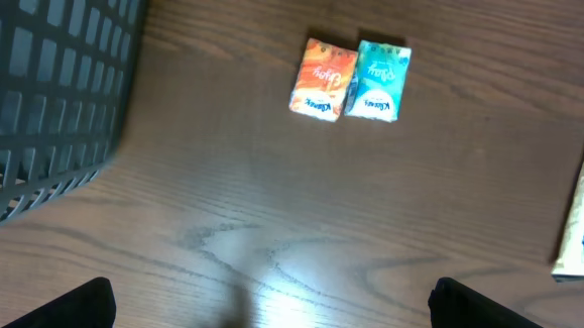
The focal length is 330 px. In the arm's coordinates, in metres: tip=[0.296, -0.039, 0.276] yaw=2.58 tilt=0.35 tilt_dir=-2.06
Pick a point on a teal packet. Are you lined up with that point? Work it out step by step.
Teal packet: at (374, 92)
Where the gripper would land: (275, 185)
Gap right in the image ≈ 0.099 m
Gap up in the image ≈ 0.099 m
Image right, in the arm's axes = (cos(yaw), sin(yaw)) = (cos(2.58), sin(2.58)) = (-0.846, 0.533)
Image up, in the arm's axes = (-sin(yaw), cos(yaw)) = (-0.533, -0.846)
Move = gap right × image right + gap up × image up = 0.099 × (-0.846, 0.533) + 0.099 × (-0.533, -0.846) = (-0.137, -0.031) m
Target = tip + move = (0.296, -0.039) + (-0.137, -0.031) = (0.159, -0.070) m
Distance to move = √((-0.137)² + (-0.031)²) = 0.140 m
Lined up (within 0.02 m)? 0.140 ≥ 0.02, so no
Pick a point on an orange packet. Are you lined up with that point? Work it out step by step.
Orange packet: at (328, 65)
Where the gripper would land: (275, 185)
Gap right in the image ≈ 0.053 m
Gap up in the image ≈ 0.127 m
Image right, in the arm's axes = (cos(yaw), sin(yaw)) = (cos(2.58), sin(2.58)) = (-0.846, 0.533)
Image up, in the arm's axes = (-sin(yaw), cos(yaw)) = (-0.533, -0.846)
Move = gap right × image right + gap up × image up = 0.053 × (-0.846, 0.533) + 0.127 × (-0.533, -0.846) = (-0.113, -0.079) m
Target = tip + move = (0.296, -0.039) + (-0.113, -0.079) = (0.183, -0.118) m
Distance to move = √((-0.113)² + (-0.079)²) = 0.138 m
Lined up (within 0.02 m)? 0.138 ≥ 0.02, so no
